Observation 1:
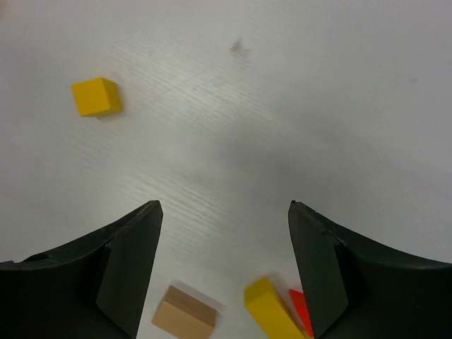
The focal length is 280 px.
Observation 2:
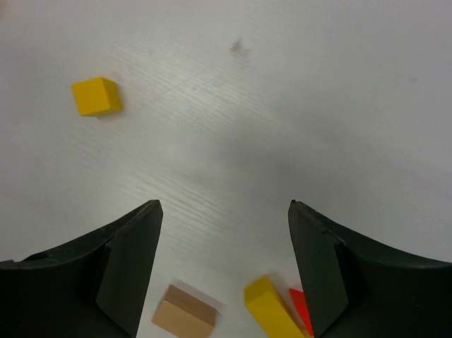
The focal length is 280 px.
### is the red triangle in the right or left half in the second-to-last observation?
right

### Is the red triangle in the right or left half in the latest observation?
right

